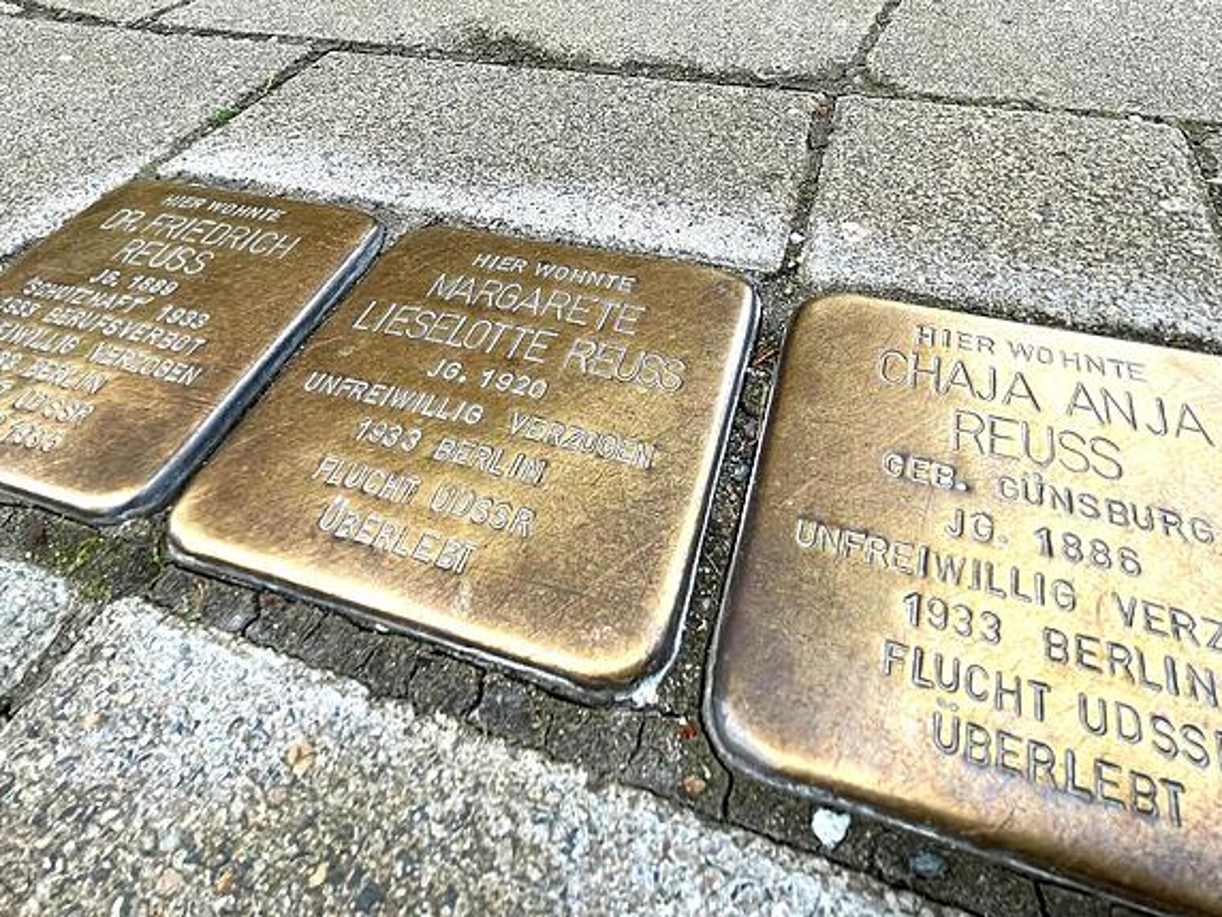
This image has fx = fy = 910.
**Is the gray paving stone located at [533, 150] farther from the camera than the square brass plate located at [492, 452], or is it the other way around? Answer in JSON.**
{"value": "gray paving stone"}

**Is the point at [1045, 199] farther from the camera than the point at [956, 366], or is it the other way around? Answer in JSON.**
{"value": "point at [1045, 199]"}

**Is the point at [584, 460] farther from the camera than the point at [1214, 293], or is it the other way around? Answer in JSON.**
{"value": "point at [1214, 293]"}

**Distance between the square brass plate located at [492, 452] and the gray paving stone located at [533, 150] please
Use inches. Answer in JSON.**
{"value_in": 5.2}

**Please compute the straight-line distance between the point at [956, 366] and the point at [1045, 199]. Use inches. Answer in JSON.**
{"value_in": 3.2}

